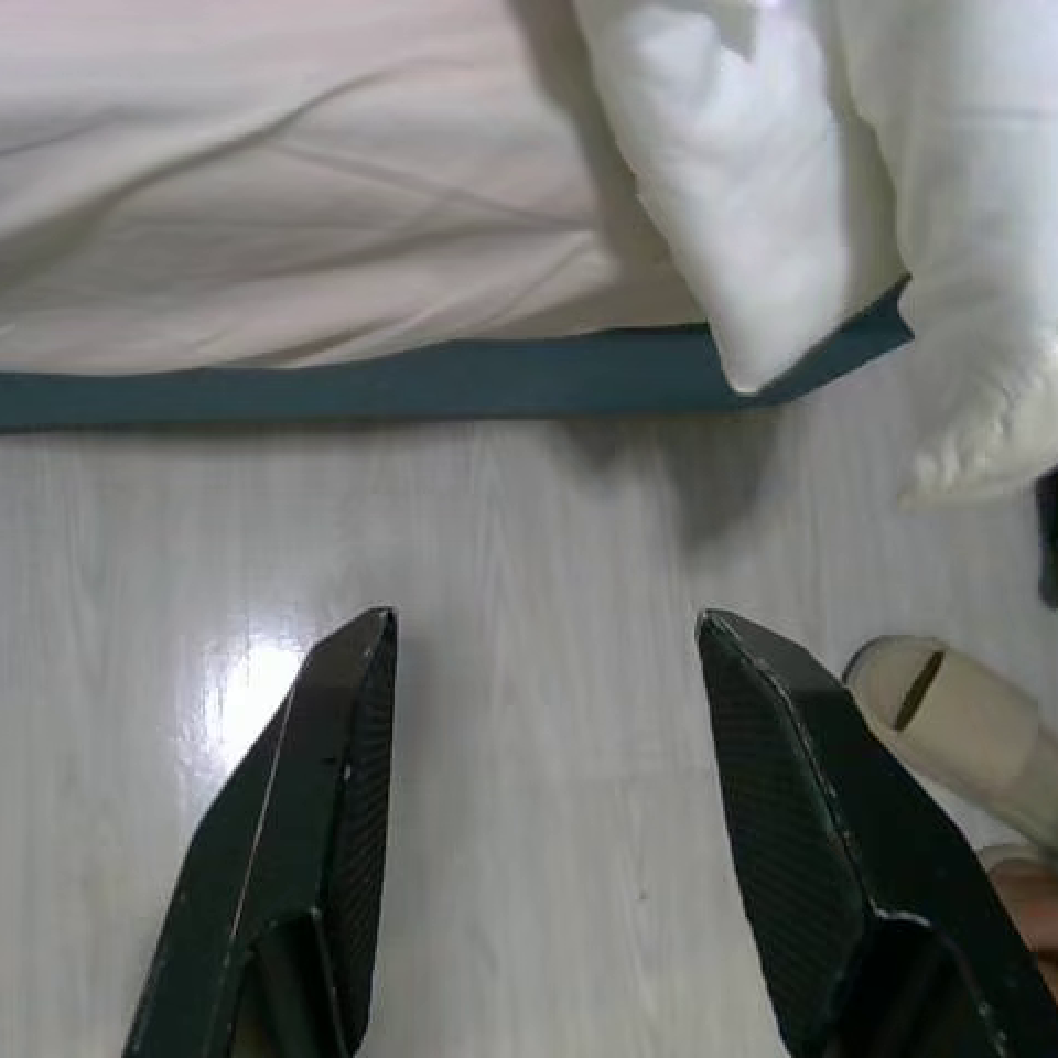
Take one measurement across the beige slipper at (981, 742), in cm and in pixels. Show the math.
Real size: about 10.9 cm
Edges: (952, 790), (1015, 689)
Size in the image = sqrt((1015 - 952)^2 + (790 - 689)^2) = 119 px
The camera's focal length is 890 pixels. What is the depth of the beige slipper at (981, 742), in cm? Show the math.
Distance from the camera = focal length * real size / size in the image = 890 * 10.9 / 119 = 81.5 cm
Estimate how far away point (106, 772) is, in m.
0.662
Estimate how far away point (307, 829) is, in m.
0.073
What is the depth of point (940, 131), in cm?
31.8
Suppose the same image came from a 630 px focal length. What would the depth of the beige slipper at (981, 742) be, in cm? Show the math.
Distance from the camera = focal length * real size / size in the image = 630 * 10.9 / 119 = 57.7 cm
